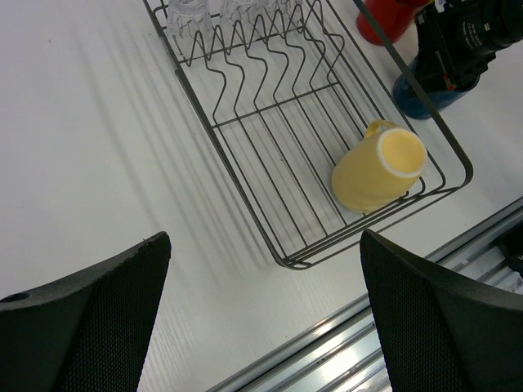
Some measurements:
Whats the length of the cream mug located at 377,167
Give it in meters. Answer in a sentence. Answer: Taking its longest dimension, the cream mug located at 377,167 measures about 0.119 m.
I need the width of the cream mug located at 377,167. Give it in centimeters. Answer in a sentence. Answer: Edge to edge, the cream mug located at 377,167 spans 7.7 cm.
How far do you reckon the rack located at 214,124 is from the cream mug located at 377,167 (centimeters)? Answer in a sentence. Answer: distance from the rack located at 214,124 to the cream mug located at 377,167 is roughly 22.7 cm
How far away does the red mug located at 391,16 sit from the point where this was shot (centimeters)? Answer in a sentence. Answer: Seen from the camera, the red mug located at 391,16 lies at a depth of 48.1 cm.
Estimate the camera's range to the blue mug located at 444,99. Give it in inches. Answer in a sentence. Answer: Looking through the camera, the blue mug located at 444,99 is about 18.0 in away.
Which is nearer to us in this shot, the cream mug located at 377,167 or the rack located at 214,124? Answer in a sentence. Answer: Looking at the cream mug located at 377,167 and the rack located at 214,124, the camera sits closer to the cream mug.
